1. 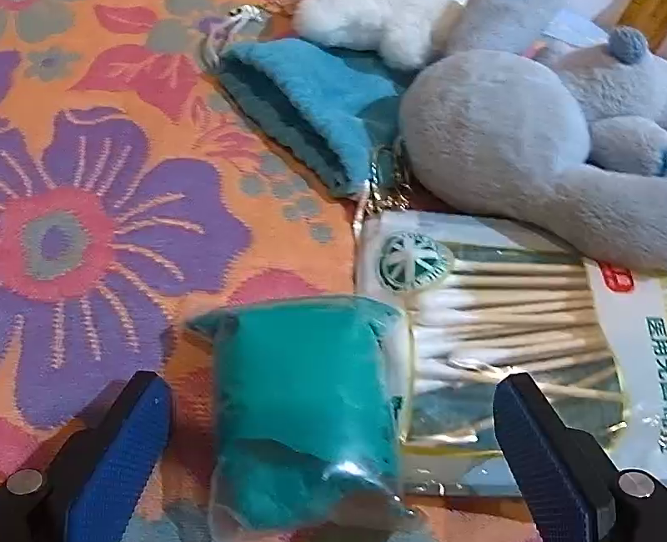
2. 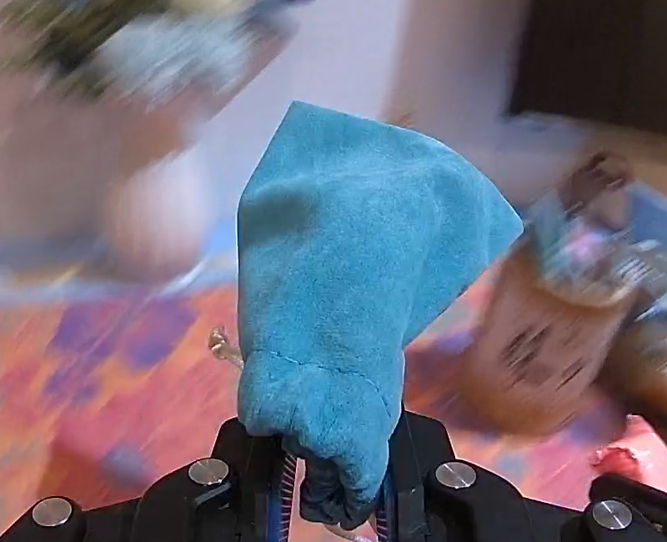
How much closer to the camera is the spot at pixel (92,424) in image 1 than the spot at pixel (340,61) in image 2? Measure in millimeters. 388
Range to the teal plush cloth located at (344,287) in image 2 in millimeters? 93
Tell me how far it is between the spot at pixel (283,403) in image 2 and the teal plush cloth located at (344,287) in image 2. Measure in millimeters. 25
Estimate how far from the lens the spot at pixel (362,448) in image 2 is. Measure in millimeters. 78
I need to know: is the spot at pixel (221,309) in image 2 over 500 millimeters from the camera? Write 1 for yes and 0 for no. 0
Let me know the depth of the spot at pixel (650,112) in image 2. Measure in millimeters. 623
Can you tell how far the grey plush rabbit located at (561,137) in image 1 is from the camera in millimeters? 154
